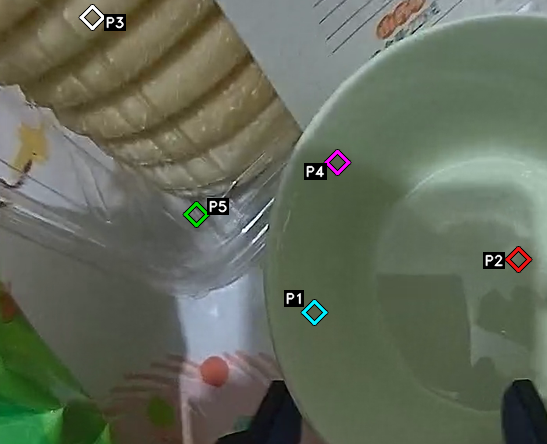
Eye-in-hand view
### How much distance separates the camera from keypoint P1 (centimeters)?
10.3 centimetres

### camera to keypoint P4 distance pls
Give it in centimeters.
10.6 centimetres

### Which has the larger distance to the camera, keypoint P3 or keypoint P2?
keypoint P2

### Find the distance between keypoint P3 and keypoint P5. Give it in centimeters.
8.9 centimetres

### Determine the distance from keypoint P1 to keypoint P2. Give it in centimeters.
7.3 centimetres

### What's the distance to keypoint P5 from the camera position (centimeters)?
16.3 centimetres

